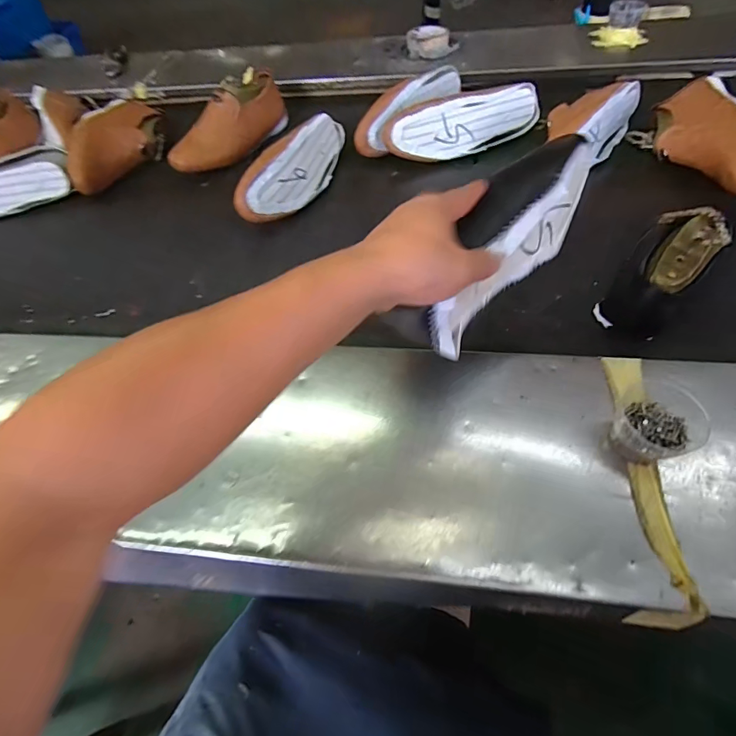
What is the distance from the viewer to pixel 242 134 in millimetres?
748

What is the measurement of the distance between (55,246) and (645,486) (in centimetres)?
80.1

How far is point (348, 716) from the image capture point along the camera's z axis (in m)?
0.425

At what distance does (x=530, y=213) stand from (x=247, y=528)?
359 mm

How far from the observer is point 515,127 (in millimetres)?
719

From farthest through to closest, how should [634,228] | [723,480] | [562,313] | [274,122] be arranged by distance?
1. [274,122]
2. [634,228]
3. [562,313]
4. [723,480]

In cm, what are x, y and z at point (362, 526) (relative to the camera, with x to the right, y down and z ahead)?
(-0.5, 13.4, 35.5)

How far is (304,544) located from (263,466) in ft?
0.279

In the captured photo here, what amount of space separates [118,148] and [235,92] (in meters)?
0.237

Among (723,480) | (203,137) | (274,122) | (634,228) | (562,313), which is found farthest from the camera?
(274,122)

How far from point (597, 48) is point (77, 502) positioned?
1.158 m

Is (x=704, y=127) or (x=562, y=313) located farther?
(x=704, y=127)

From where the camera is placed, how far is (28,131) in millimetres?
881

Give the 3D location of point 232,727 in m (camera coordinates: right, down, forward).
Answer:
(-0.134, 0.354, 0.414)

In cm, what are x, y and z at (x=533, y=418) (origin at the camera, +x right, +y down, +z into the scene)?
(15.5, 4.7, 39.4)

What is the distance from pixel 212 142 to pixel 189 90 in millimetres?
406

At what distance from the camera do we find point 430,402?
1.346 ft

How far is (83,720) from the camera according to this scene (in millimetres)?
830

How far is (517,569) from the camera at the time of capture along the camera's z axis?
326 mm

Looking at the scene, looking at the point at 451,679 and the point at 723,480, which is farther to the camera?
the point at 451,679

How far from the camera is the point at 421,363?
1.419 ft

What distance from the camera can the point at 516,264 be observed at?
37.0cm
